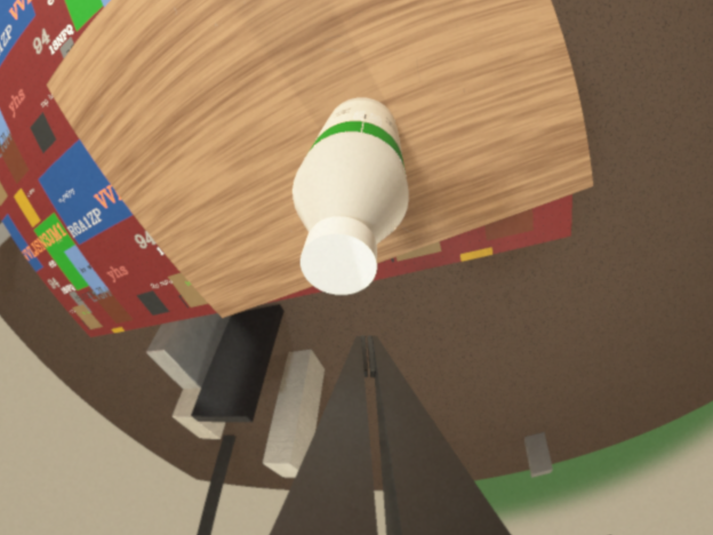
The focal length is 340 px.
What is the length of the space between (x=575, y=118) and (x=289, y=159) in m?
0.279

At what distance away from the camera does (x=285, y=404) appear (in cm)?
171.4

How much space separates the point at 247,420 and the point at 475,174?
1314 mm

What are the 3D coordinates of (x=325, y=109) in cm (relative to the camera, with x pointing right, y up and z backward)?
(-2.7, 13.9, -27.7)

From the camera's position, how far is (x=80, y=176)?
323 mm

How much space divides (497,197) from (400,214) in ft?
0.626

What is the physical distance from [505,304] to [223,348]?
148.3 centimetres

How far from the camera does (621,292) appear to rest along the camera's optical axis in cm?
157.7

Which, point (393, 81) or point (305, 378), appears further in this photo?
point (305, 378)

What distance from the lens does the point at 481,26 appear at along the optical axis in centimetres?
22.0

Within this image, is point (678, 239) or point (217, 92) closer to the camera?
point (217, 92)

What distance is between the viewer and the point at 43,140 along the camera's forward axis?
28.8 cm

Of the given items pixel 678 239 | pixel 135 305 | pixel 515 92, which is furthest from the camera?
pixel 678 239

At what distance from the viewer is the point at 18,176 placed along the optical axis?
1.045 feet

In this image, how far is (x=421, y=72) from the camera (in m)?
0.252

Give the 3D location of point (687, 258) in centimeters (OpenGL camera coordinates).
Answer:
(202.0, 5.2, -138.8)

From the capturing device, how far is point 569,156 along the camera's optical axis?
28.1 cm
